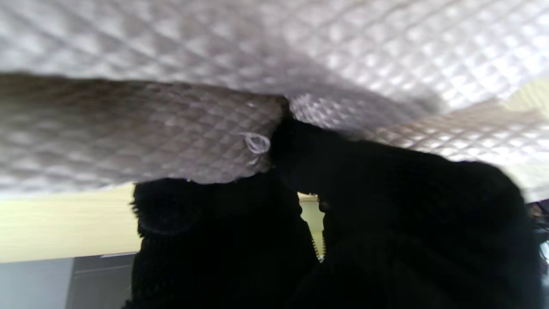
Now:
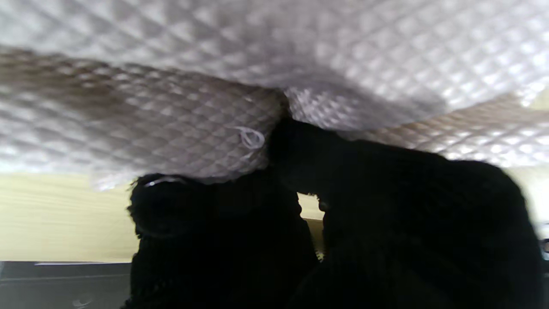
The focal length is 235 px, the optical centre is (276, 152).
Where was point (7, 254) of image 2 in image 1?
[81, 251]
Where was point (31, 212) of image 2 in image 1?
[118, 216]
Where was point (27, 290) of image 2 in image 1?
[95, 279]
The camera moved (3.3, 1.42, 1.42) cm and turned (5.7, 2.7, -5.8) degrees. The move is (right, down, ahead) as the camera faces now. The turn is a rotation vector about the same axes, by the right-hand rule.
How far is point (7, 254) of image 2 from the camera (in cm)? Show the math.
In image 1: (81, 251)
Lens distortion: too large to triangulate
Estimated depth ≈ 29.7 cm
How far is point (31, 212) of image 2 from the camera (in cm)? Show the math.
In image 1: (118, 216)
Lens distortion: too large to triangulate
Estimated depth ≈ 16.9 cm
